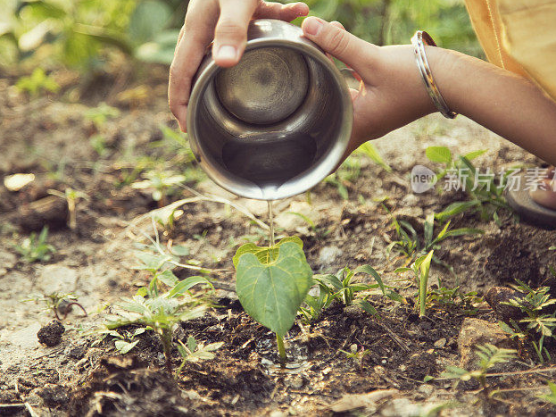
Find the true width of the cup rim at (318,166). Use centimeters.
Approximately 8.3cm
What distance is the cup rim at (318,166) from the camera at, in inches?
Approximately 16.5in
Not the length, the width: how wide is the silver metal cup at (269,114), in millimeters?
Approximately 87mm
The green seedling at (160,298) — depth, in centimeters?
Approximately 40.4cm
